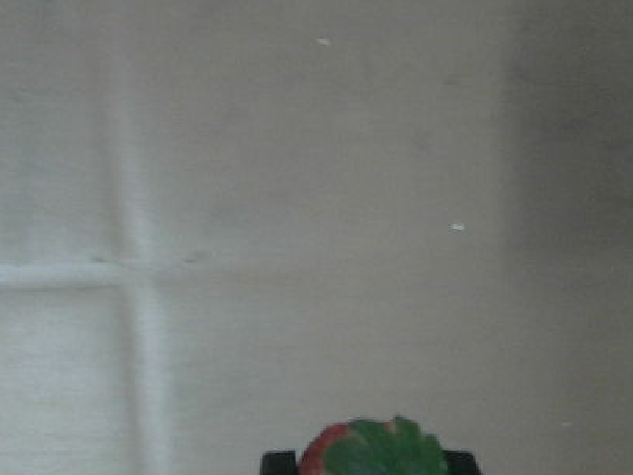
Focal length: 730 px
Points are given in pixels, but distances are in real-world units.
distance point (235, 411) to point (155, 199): 8.7 cm
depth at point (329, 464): 13.6 cm
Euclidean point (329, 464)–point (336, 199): 14.2 cm
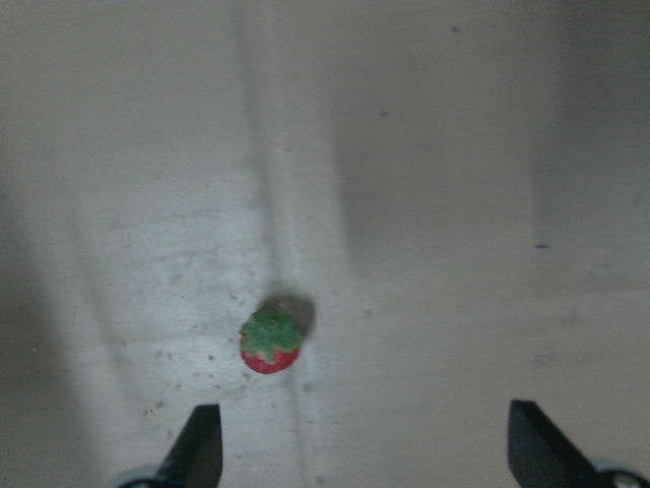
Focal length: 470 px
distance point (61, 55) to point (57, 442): 20.9 cm
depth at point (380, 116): 22.2 cm
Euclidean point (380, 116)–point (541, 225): 9.4 cm
